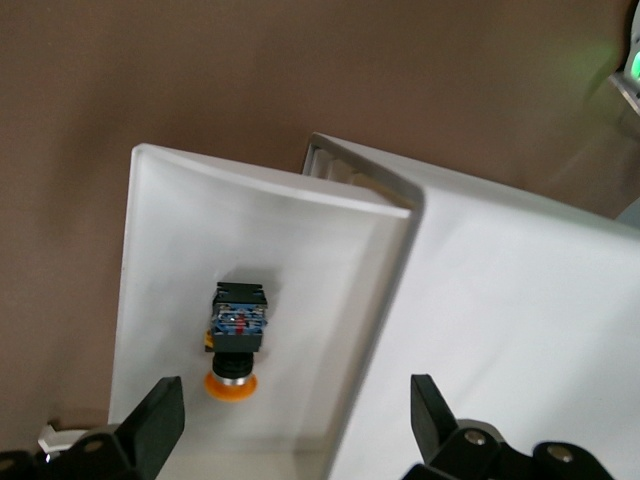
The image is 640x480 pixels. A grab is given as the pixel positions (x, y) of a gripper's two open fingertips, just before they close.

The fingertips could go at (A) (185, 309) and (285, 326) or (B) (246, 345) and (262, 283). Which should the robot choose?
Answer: A

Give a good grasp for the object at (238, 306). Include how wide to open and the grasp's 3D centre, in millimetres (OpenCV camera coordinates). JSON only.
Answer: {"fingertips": [[194, 316], [277, 325]], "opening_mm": 58, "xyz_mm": [-61, 57, 276]}

